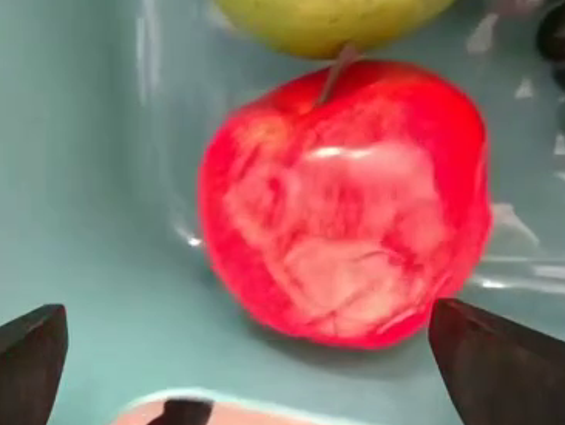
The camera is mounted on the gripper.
Q: Lateral alignment with the pear: which direction should the gripper move?
1) right
2) left
A: 1) right
Q: In the image, should the pear move up or down to reach the red apple?
1) up
2) down
A: 2) down
Q: quick check: gripper to the left of the red apple?
1) No
2) Yes
A: 2) Yes
